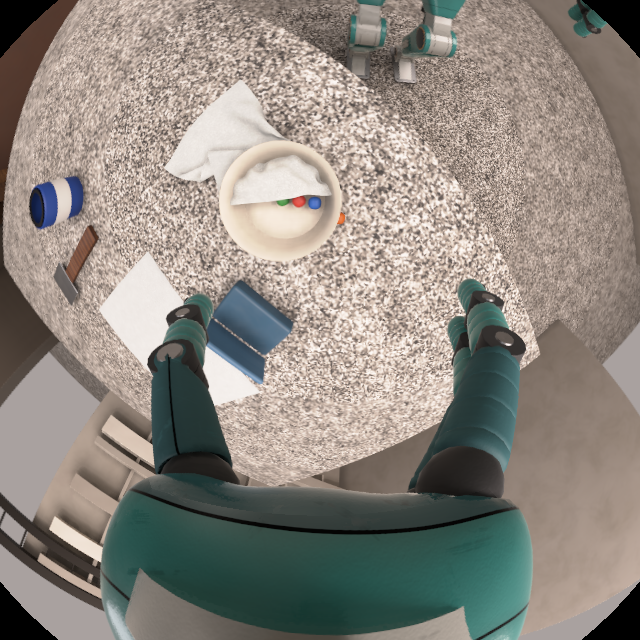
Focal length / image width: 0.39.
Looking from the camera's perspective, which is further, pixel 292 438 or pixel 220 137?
pixel 292 438

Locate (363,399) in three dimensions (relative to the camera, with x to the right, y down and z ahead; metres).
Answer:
(0.119, 0.217, 0.650)

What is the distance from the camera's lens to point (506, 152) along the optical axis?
30.29 inches

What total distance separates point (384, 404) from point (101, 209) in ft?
3.00

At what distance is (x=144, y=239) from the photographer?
444 mm

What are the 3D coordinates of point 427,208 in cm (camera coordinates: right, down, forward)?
(19.1, -19.8, 38.4)

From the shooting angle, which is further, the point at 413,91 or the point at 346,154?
the point at 413,91

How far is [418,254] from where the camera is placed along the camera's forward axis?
432 millimetres

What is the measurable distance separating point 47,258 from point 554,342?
2652 mm

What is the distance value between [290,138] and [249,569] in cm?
46.4

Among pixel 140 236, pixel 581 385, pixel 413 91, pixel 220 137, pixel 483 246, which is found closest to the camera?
pixel 220 137

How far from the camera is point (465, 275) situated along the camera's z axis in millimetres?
443

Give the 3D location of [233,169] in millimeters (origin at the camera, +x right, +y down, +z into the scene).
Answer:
(-137, -238, 328)

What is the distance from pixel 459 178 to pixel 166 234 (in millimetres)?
1159

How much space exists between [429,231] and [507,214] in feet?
3.27

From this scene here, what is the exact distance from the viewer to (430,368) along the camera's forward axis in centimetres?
57.7

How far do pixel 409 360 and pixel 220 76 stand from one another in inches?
28.64

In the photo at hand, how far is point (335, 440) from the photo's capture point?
0.77 m

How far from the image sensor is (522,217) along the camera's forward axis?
0.92 meters

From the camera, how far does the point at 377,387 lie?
0.62m

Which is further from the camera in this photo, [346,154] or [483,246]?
[483,246]

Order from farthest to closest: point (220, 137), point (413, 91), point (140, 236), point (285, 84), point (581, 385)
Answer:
point (581, 385)
point (413, 91)
point (140, 236)
point (220, 137)
point (285, 84)

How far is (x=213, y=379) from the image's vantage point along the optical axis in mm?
654
